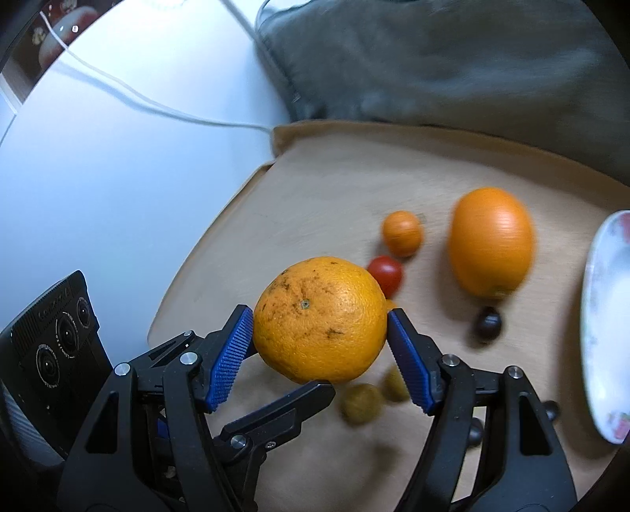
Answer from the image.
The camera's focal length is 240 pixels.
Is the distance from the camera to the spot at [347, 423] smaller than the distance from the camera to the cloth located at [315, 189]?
yes

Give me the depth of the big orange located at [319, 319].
0.100 metres

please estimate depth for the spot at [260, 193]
0.335 metres

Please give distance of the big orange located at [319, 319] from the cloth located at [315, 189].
0.208 metres

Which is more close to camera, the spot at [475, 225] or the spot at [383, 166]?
the spot at [475, 225]

